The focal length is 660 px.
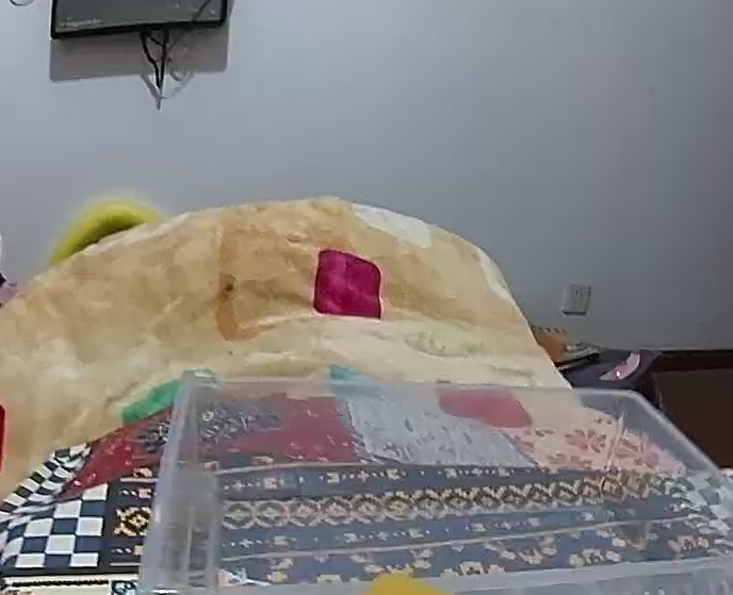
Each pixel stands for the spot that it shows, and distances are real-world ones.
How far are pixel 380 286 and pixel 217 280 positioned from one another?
0.657ft

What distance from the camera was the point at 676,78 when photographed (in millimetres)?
1727

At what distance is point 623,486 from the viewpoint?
1.156 ft

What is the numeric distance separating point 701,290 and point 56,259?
1.938m

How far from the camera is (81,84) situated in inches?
54.12

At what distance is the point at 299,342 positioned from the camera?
2.219ft

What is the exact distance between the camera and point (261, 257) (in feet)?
2.548

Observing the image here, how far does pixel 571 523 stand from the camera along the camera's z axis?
349 millimetres

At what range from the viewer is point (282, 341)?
67.9 cm

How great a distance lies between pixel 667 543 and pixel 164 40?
1.460 metres

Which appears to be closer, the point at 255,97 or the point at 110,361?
the point at 110,361

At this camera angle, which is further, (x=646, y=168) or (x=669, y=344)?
(x=669, y=344)

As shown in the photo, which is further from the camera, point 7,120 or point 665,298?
point 665,298

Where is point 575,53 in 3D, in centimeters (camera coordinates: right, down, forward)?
(53.6, -68.8, 164.0)

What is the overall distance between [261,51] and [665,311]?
1.466 meters

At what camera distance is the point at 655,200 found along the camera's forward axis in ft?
6.072

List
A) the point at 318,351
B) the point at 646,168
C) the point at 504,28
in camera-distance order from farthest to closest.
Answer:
the point at 646,168, the point at 504,28, the point at 318,351

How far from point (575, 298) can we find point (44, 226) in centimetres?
147.9

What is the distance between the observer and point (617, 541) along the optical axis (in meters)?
0.330

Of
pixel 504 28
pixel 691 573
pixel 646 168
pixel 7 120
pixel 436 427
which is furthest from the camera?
pixel 646 168

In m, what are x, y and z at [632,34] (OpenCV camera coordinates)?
(0.710, -0.784, 1.652)

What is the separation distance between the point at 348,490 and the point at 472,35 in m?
1.460

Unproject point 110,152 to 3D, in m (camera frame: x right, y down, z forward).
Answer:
(-0.600, -0.363, 1.445)
